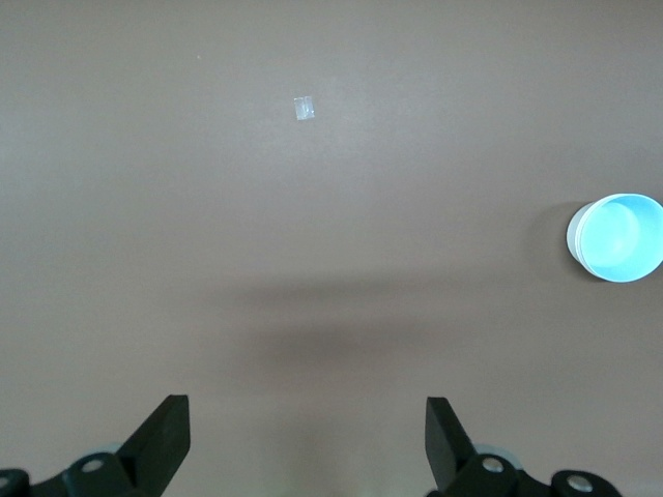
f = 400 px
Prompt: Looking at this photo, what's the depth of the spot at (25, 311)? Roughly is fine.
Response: approximately 60 cm

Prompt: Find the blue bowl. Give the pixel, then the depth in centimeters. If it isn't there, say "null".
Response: (622, 236), 55 cm

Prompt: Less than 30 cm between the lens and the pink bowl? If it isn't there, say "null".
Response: null

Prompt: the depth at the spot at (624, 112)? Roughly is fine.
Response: approximately 54 cm

